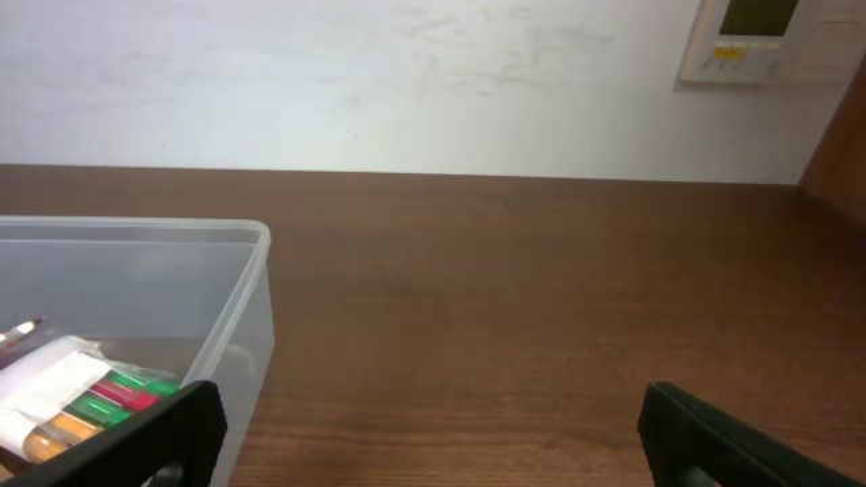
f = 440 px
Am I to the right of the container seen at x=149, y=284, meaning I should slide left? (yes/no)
Yes
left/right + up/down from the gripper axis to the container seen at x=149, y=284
Left: 0.199 m, down: 0.084 m
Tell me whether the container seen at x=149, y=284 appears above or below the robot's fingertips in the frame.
Above
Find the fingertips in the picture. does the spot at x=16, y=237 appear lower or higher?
Higher
